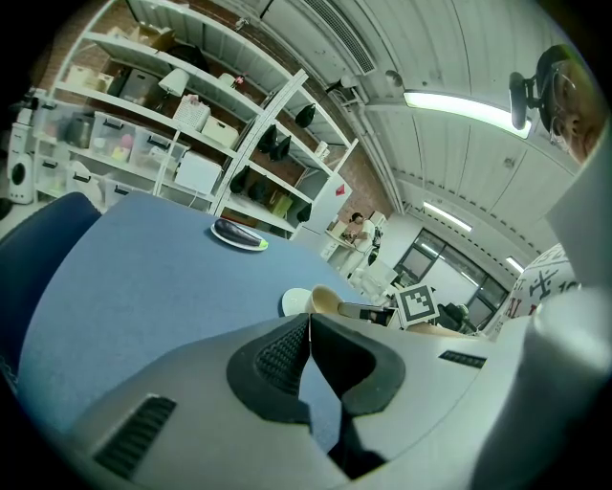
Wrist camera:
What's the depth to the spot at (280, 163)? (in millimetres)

1813 millimetres

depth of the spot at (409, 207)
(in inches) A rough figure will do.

156 inches

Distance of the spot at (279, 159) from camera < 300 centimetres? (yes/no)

Yes

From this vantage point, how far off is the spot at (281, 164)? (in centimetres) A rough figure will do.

182 centimetres

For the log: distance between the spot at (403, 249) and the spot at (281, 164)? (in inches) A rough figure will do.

170 inches

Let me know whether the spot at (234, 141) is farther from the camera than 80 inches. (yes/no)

No

